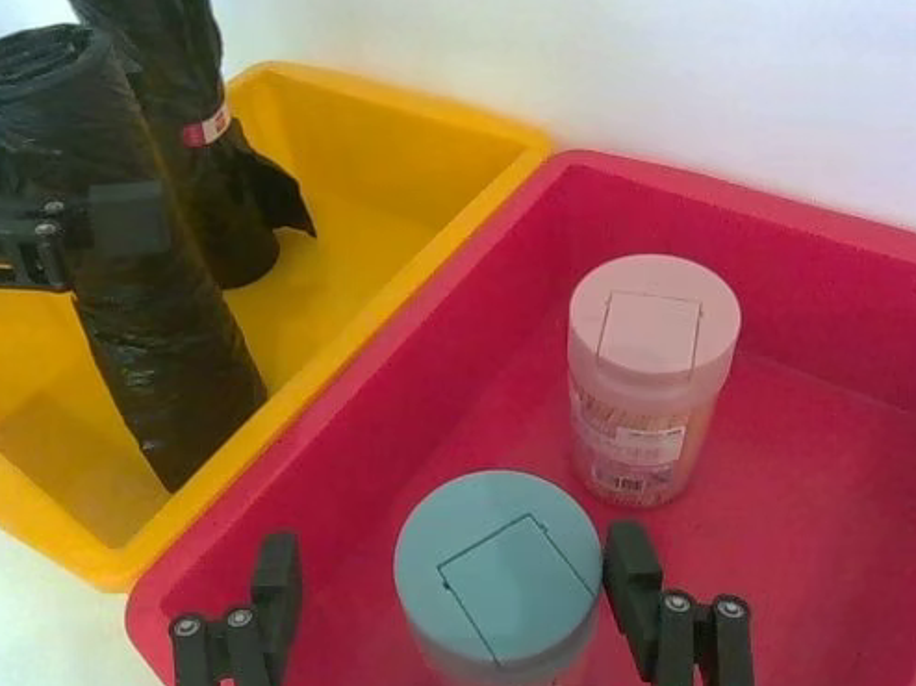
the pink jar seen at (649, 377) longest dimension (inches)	3.4
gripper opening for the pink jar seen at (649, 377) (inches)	1.8
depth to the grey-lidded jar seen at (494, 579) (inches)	6.7
